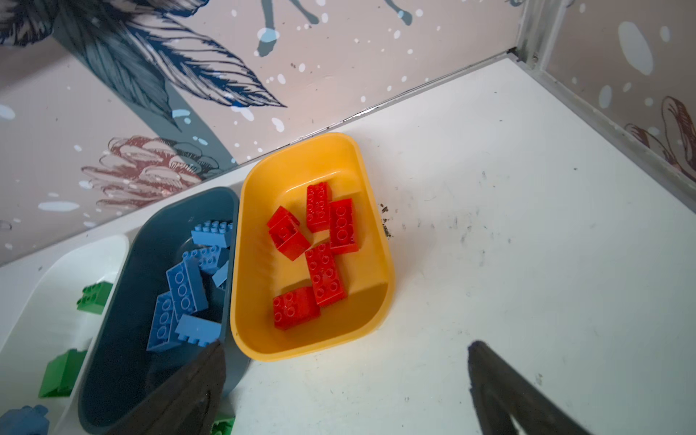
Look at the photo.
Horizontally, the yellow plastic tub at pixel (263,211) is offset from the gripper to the left.
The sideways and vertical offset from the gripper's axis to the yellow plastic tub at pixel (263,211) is 0.114 metres to the left and 0.064 metres down.
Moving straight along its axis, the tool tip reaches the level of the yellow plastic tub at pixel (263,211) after 0.249 metres.
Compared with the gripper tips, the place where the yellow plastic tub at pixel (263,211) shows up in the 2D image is higher.
